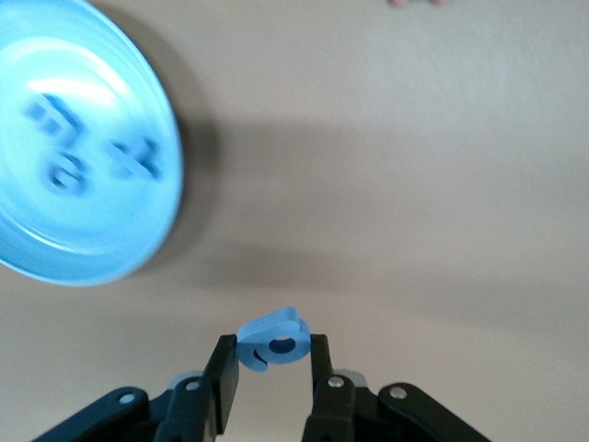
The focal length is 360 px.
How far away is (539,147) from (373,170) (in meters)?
0.102

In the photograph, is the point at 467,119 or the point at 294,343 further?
the point at 467,119

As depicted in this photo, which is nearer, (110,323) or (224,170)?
(224,170)

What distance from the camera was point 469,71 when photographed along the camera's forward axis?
211 mm

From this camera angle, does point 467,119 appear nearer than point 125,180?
Yes

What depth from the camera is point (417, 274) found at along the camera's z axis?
0.254 meters

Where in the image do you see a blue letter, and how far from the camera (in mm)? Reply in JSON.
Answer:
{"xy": [273, 337], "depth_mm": 143}

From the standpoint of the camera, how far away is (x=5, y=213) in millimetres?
273

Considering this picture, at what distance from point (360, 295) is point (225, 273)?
103 mm

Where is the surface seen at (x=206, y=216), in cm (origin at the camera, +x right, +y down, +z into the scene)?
(-6.6, -0.4, 26.1)

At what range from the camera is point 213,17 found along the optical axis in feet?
0.722

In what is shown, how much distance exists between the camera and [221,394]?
0.125 metres

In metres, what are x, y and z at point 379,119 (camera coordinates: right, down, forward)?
(0.053, -0.066, 0.226)

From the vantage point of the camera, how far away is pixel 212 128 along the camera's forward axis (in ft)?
0.791

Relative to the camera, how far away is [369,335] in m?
0.274

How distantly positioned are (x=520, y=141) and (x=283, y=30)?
162 mm

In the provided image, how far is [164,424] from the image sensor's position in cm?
9.0

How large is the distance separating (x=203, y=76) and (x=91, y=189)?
11.9 centimetres
